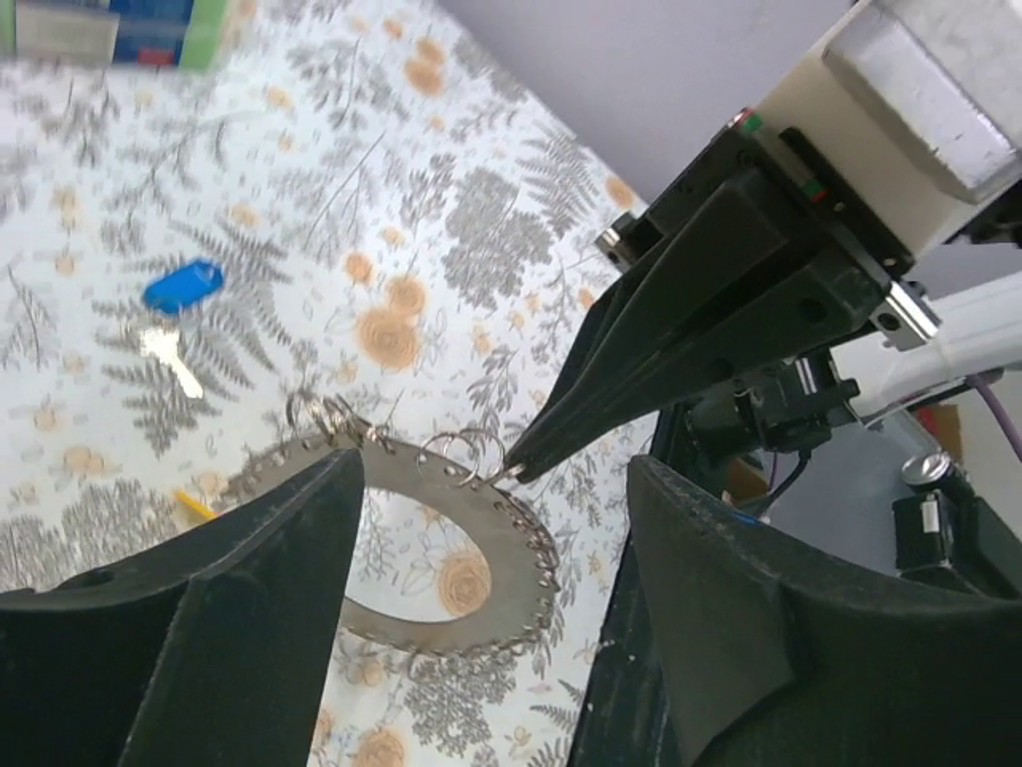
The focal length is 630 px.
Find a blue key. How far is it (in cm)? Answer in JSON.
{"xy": [197, 280], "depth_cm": 36.5}
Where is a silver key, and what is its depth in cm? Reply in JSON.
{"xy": [157, 342], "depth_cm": 34.3}
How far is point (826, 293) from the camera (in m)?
0.158
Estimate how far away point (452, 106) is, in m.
0.574
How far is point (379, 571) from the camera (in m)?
0.363
